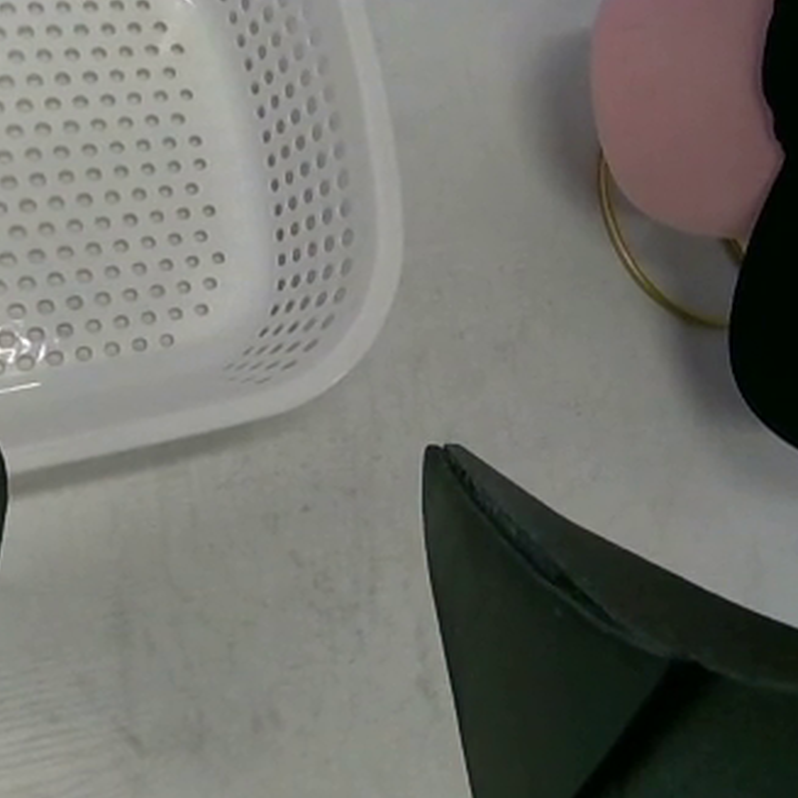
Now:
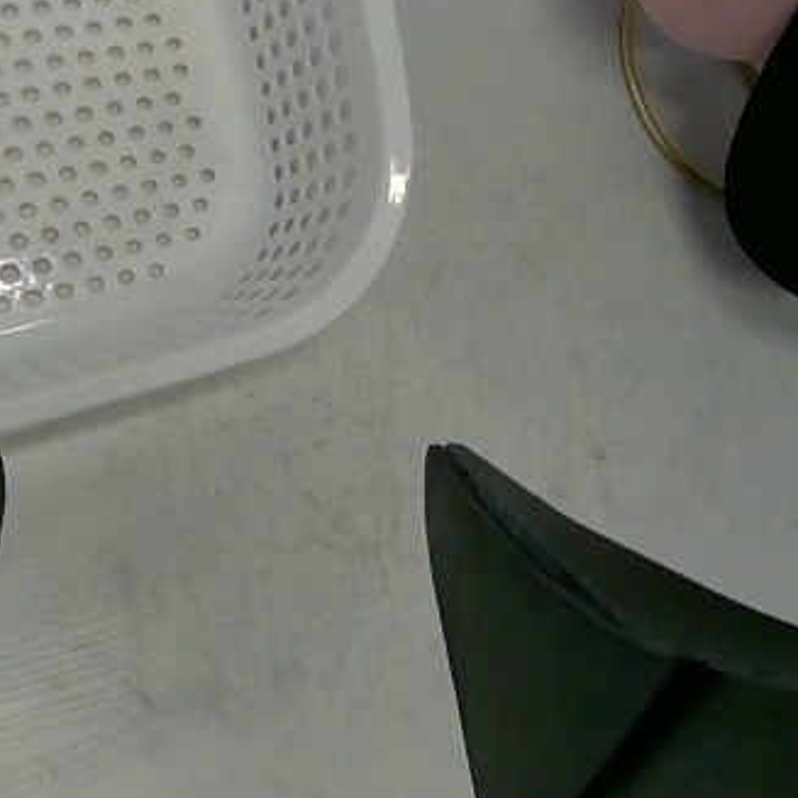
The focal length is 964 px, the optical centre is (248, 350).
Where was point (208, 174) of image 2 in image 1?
[219, 257]
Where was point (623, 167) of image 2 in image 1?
[592, 273]
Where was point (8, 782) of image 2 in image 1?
out of view
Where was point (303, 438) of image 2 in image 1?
[292, 501]
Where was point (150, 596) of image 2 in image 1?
[142, 640]
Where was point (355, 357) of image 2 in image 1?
[342, 430]
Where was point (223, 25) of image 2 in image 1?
[240, 127]
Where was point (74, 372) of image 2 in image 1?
[94, 422]
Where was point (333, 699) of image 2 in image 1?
[307, 750]
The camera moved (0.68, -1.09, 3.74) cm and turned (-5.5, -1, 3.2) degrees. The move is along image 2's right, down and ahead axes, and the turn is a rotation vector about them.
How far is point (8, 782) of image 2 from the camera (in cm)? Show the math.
In image 1: out of view, so can't triangulate
Estimated depth: about 34.2 cm
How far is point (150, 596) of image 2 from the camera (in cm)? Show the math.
In image 1: (142, 640)
Lens distortion: small
Without the rotation = (142, 640) rotated by (5.5, 1, -3.2) degrees = (175, 546)
Parallax in y = 546 - 596 = -50 px
Pixels from centre = 546 - 350 = 196 px
Depth = (focal length * move down - pixels from centre * move ahead) / parallax = (964 * (-1.09) - 196 * 3.74) / (-50) = (-1050.76 - 733.04) / (-50) = -1783.8 / (-50) = 35.7 cm
